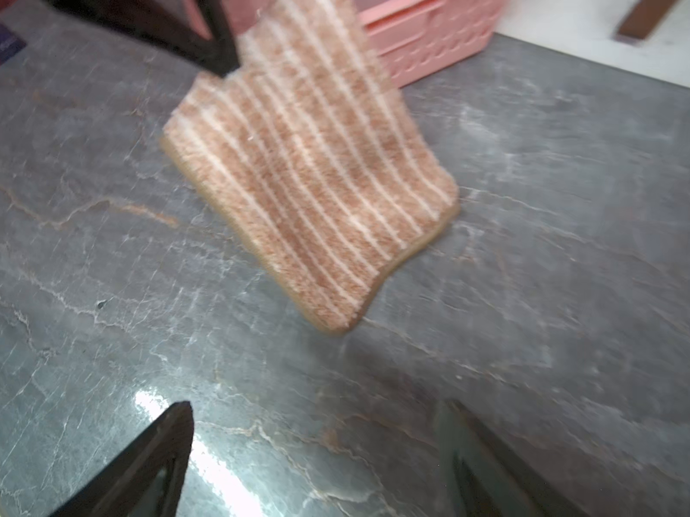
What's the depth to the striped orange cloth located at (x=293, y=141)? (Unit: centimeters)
Approximately 17.9cm

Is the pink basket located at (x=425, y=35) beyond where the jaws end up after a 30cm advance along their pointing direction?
Nope

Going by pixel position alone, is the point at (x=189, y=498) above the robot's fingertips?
Nope

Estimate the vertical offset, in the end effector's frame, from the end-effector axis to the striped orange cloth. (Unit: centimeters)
Up: 6.6cm

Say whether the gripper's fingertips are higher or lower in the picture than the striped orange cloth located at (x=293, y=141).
Lower

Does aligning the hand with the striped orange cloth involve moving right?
Nope

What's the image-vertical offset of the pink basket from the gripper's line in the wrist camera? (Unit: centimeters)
Up: 13.1cm

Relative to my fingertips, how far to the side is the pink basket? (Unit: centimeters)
Right: 9.1cm

